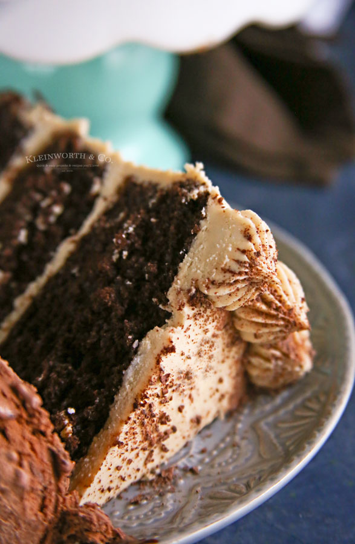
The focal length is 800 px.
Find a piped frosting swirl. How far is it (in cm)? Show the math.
Position in the image: (230, 256)
Edge pixels: (220, 307), (238, 211)
Apparent size = √((238 − 220)² + (307 − 211)²) = 98 px
Physical size ≈ 2.9 cm
Distance from the camera = focal length × physical size / apparent size = 800 × 2.9 / 98 = 23.7 cm
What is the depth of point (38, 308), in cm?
28.0
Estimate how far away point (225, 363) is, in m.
0.266
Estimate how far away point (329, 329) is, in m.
0.296
